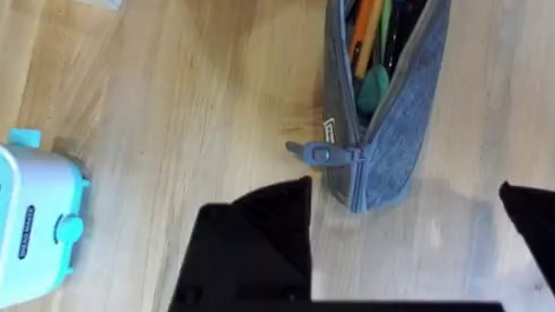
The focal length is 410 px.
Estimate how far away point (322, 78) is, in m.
0.39
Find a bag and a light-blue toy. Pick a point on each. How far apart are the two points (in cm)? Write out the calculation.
Bag: at (368, 150), depth ~ 28.9 cm
Light-blue toy: at (27, 223), depth ~ 32.7 cm
Difference in the image plane ~ 27.2 cm
Depth difference = 32.7 - 28.9 = 3.8 cm
Total distance = sqrt(difference in the image plane**2 + depth difference**2) = sqrt(27.2**2 + 3.8**2) = 27.5 cm
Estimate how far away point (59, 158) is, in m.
0.38
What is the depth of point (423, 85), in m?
0.32
